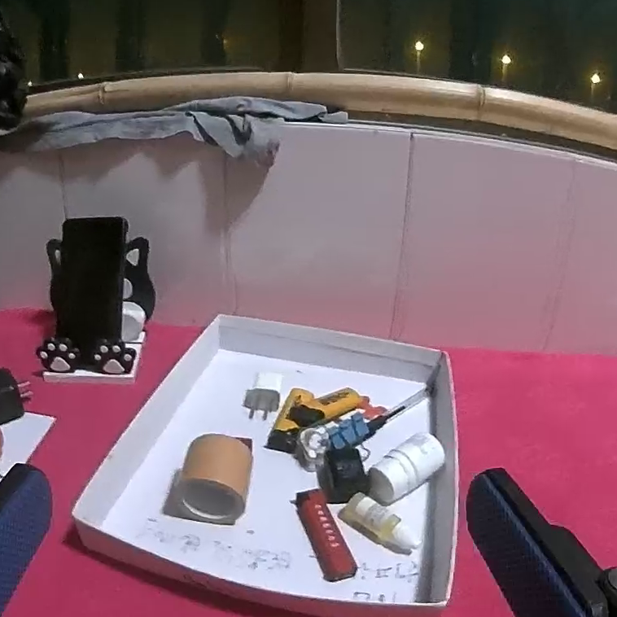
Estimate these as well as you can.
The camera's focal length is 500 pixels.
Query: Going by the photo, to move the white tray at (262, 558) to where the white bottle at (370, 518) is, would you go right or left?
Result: right
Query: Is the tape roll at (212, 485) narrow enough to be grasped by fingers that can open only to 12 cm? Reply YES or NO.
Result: YES
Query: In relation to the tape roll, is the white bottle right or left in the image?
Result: right
